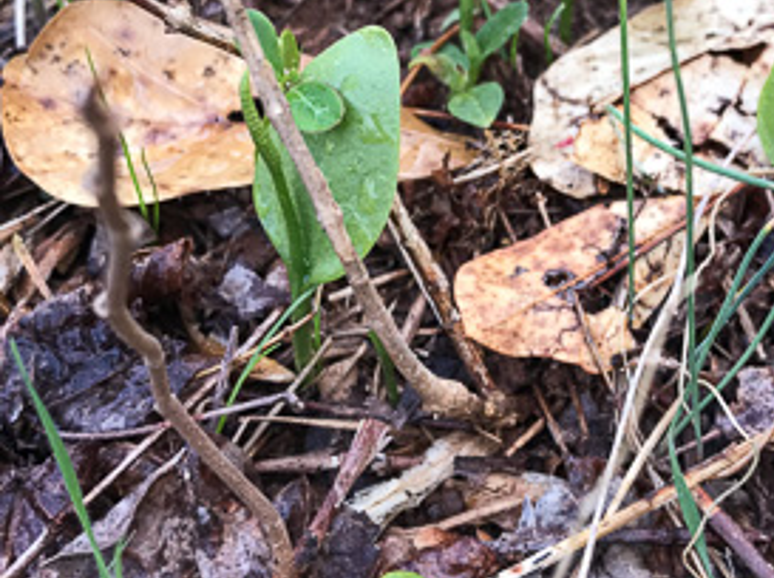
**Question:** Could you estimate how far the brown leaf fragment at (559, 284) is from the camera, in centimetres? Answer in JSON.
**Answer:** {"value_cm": 32.6}

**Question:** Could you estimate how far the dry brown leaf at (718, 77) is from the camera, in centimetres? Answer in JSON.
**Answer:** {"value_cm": 36.5}

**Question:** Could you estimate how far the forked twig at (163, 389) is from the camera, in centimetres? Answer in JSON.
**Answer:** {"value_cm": 24.7}

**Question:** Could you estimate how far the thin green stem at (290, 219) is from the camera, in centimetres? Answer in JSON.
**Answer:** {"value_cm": 28.7}

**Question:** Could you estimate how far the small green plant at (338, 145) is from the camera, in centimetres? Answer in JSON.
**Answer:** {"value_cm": 29.2}

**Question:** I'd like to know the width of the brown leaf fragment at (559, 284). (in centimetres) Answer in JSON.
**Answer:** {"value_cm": 3.0}

